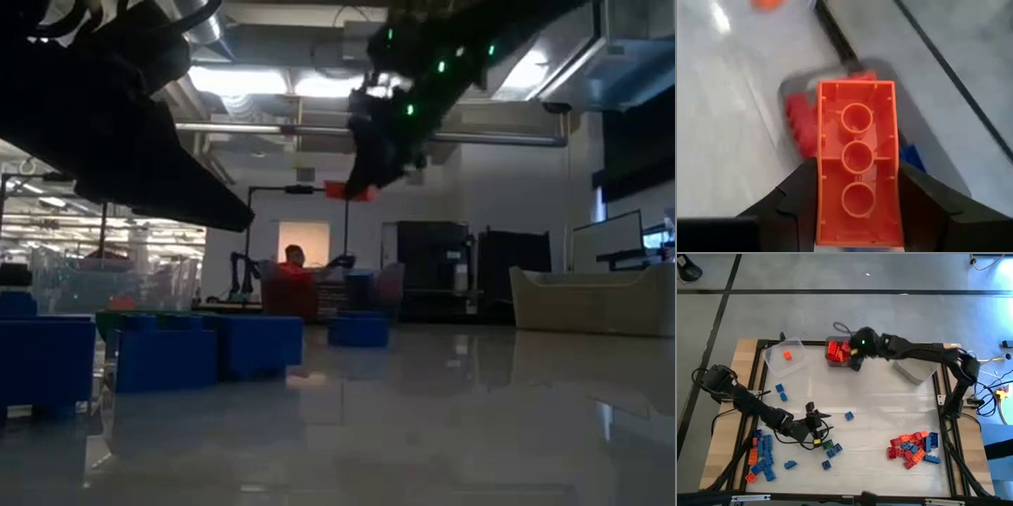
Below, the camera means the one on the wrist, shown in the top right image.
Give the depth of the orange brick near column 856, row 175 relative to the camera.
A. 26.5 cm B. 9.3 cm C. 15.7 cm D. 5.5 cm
B
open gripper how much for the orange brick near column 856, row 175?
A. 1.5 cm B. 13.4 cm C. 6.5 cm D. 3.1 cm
D
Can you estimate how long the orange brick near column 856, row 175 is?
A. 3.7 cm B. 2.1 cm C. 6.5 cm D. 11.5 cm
C
